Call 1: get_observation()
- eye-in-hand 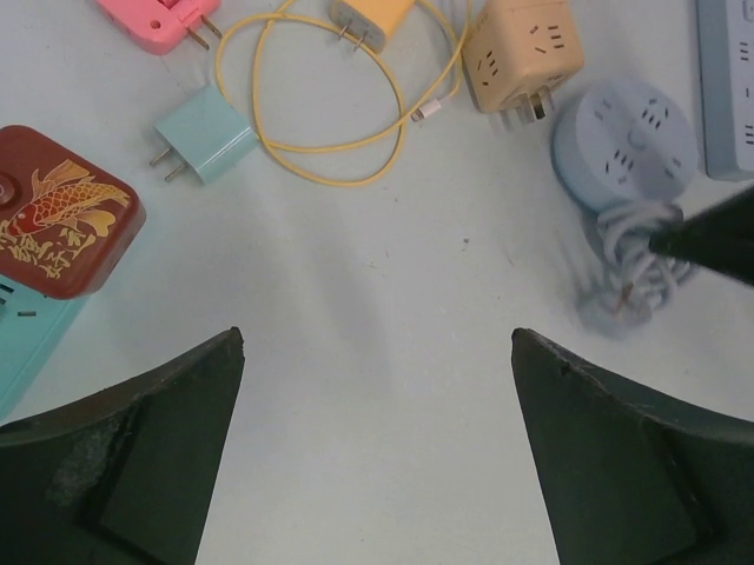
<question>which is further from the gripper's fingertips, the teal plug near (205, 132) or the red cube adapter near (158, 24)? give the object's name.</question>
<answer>The red cube adapter.</answer>
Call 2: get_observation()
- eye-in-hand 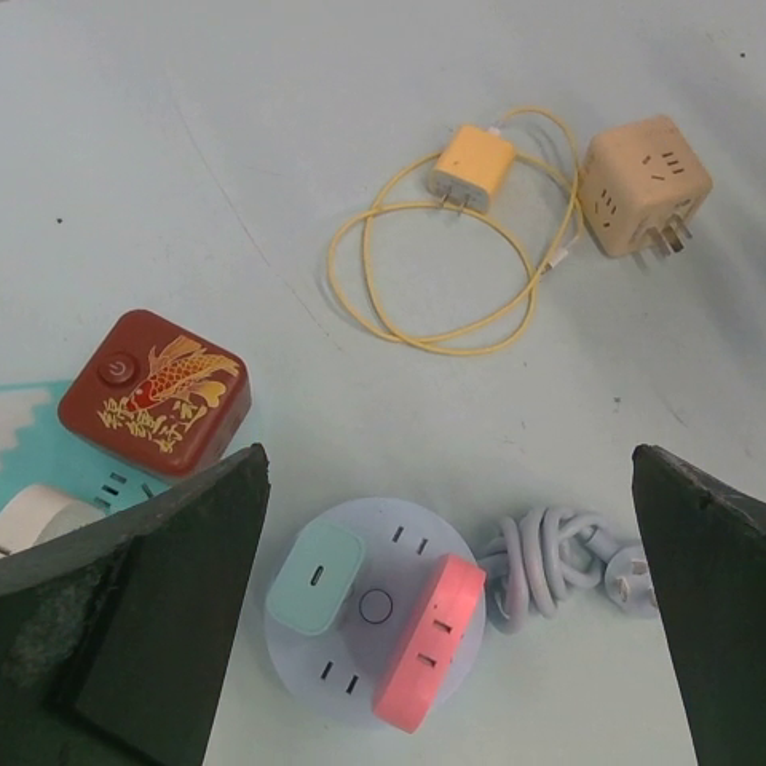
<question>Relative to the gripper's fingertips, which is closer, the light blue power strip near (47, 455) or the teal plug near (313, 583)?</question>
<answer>The teal plug.</answer>
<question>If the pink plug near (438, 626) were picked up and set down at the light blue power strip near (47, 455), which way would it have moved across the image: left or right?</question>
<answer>Left.</answer>
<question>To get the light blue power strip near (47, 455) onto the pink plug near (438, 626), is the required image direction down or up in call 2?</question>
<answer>Down.</answer>
